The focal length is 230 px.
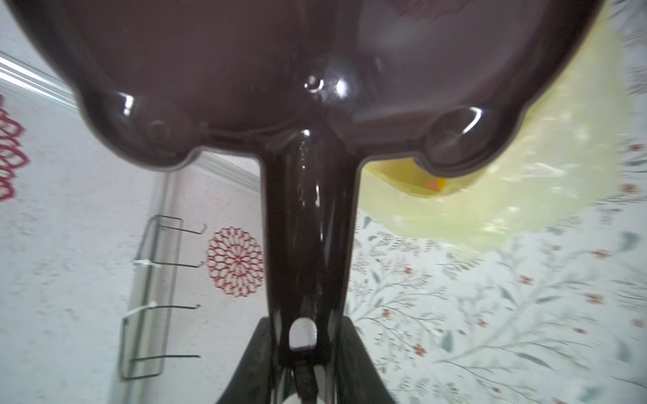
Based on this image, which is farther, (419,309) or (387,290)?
(387,290)

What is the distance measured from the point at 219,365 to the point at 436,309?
414 mm

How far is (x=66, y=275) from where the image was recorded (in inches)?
13.23

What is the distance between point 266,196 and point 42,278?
1.458ft

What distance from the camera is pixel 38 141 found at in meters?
0.383

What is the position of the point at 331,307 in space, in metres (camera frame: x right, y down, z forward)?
(0.009, 0.035, 0.079)

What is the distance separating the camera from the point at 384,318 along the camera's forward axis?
452 millimetres

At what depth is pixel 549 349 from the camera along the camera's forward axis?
0.302 meters

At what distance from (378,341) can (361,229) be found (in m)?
0.221

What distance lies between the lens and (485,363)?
338 mm

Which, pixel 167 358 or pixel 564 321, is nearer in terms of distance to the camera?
pixel 564 321

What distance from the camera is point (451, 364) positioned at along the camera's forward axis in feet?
1.194

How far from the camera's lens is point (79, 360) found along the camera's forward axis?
1.012ft

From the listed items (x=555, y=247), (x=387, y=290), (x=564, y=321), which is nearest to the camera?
(x=564, y=321)

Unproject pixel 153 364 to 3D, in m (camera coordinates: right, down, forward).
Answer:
(-0.237, 0.241, 0.358)

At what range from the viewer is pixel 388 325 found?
0.443 m

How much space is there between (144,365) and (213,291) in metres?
0.164
